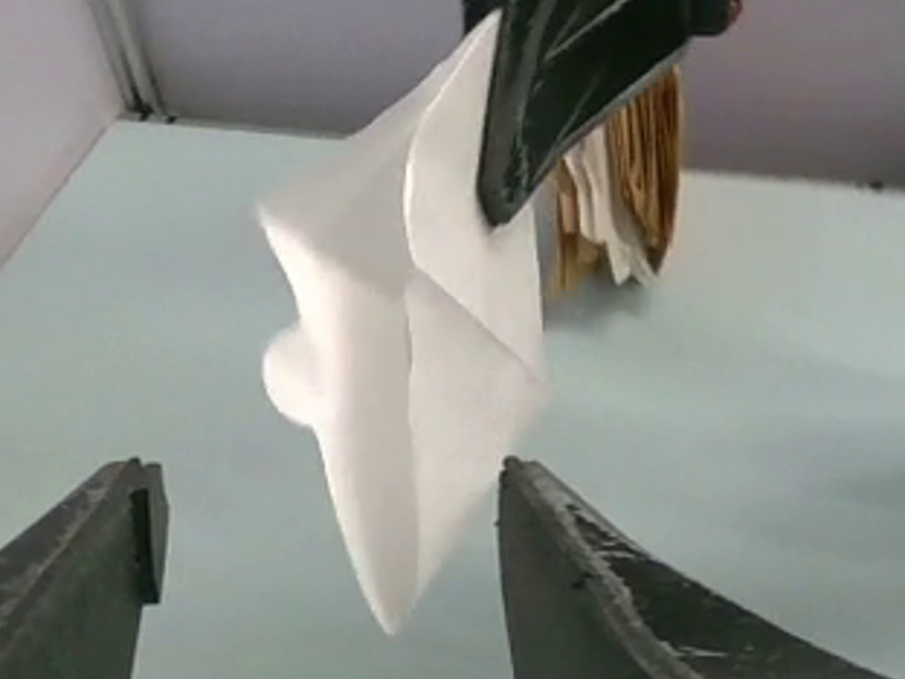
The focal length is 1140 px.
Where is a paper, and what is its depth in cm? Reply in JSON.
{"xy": [413, 355], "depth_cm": 22.9}
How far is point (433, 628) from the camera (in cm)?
64.2
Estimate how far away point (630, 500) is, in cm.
67.9
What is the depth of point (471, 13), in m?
0.265
